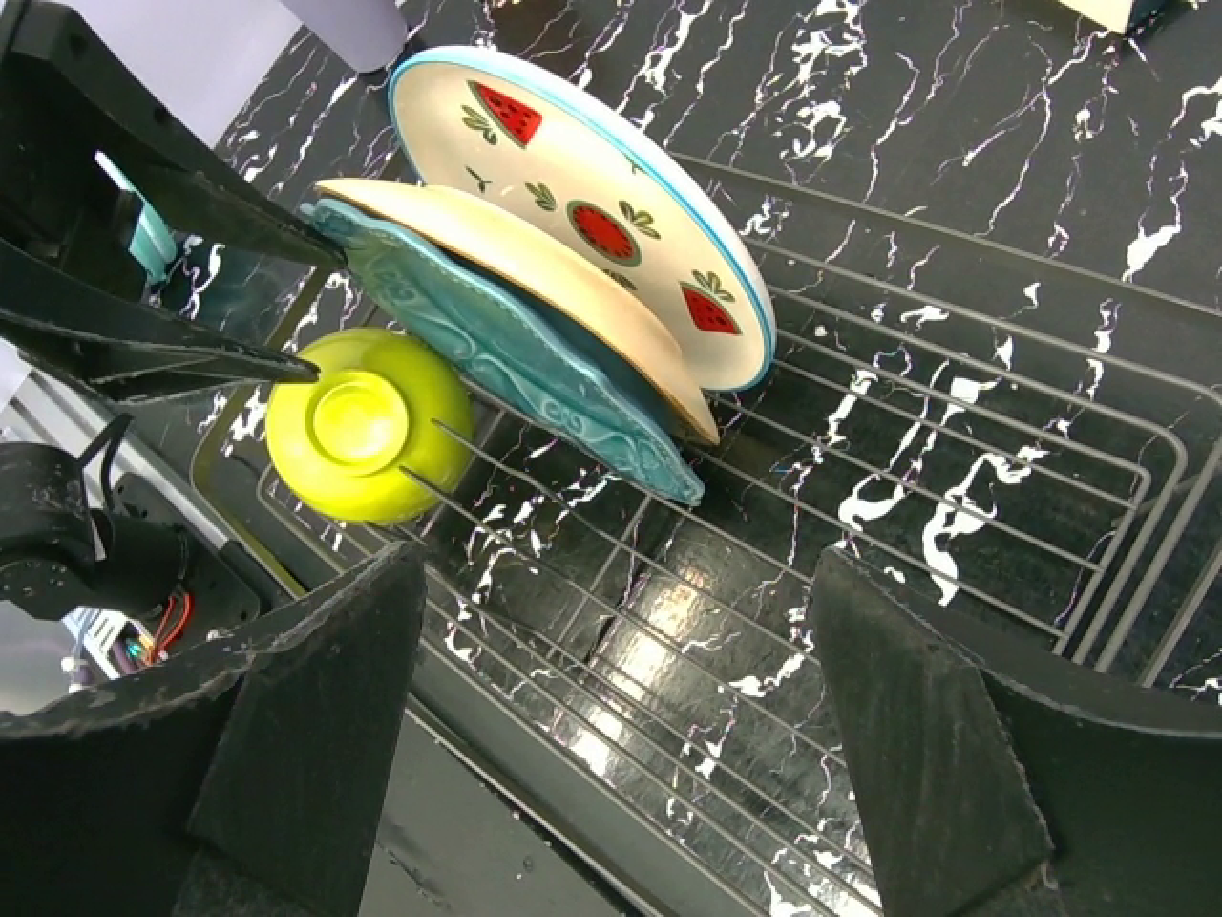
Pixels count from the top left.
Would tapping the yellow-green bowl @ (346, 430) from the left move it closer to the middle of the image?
Yes
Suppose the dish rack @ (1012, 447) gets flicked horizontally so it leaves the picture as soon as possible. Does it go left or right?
Right
